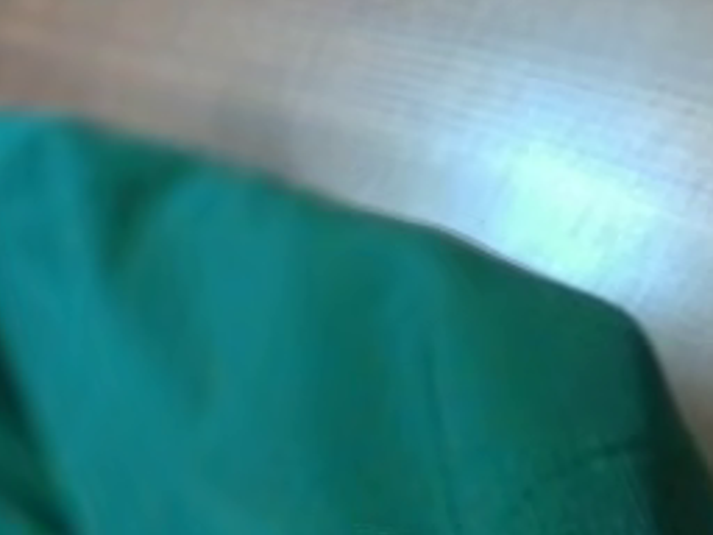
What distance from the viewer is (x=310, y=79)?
384 millimetres

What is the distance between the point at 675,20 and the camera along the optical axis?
0.903 ft

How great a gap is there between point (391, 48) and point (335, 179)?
0.055 meters

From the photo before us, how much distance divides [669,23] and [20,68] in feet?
1.304

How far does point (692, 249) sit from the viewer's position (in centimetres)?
25.4

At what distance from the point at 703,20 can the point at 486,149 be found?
0.084 metres

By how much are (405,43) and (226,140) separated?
100mm

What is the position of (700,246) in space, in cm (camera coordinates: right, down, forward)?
(10.1, -0.6, 25.3)

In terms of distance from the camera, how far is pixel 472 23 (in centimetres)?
33.1

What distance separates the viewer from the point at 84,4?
1.709 ft

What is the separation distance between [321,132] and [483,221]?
94 millimetres

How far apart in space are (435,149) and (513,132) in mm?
33

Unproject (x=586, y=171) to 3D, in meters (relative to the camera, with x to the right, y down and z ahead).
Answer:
(0.074, -0.031, 0.285)

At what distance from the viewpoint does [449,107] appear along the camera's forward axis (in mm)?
330

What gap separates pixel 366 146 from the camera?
1.163 feet

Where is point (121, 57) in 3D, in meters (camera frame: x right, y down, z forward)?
(-0.115, -0.105, 0.486)

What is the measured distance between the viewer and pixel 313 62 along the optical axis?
38.6 centimetres

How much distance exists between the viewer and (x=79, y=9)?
1.721 ft
